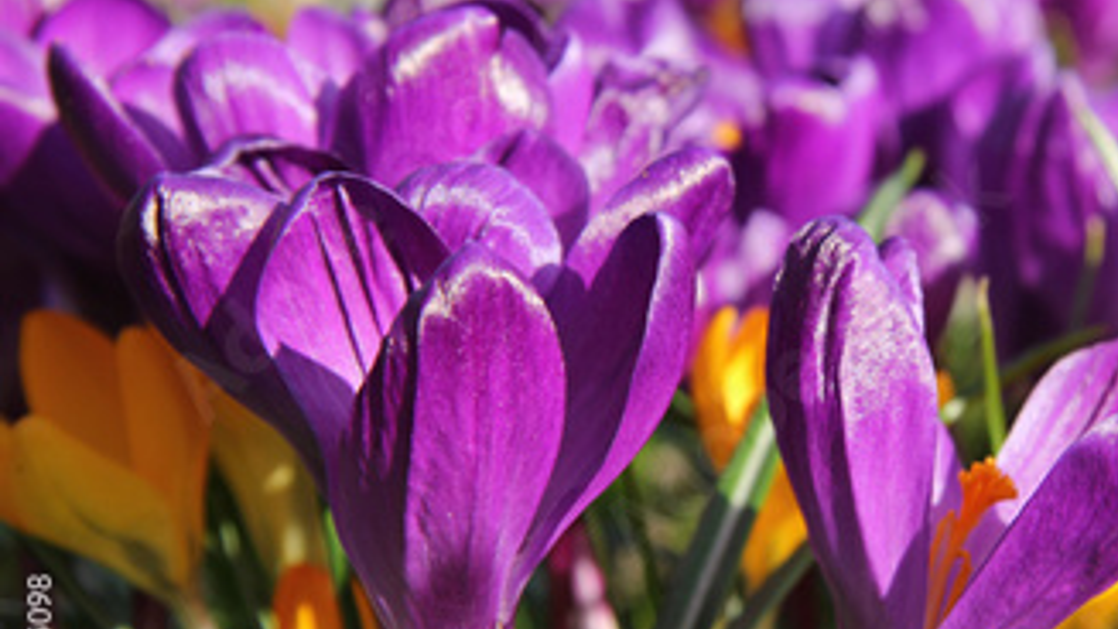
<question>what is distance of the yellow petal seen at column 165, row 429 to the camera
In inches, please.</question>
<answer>11.8</answer>
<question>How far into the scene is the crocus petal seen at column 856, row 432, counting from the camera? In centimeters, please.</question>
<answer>24.3</answer>
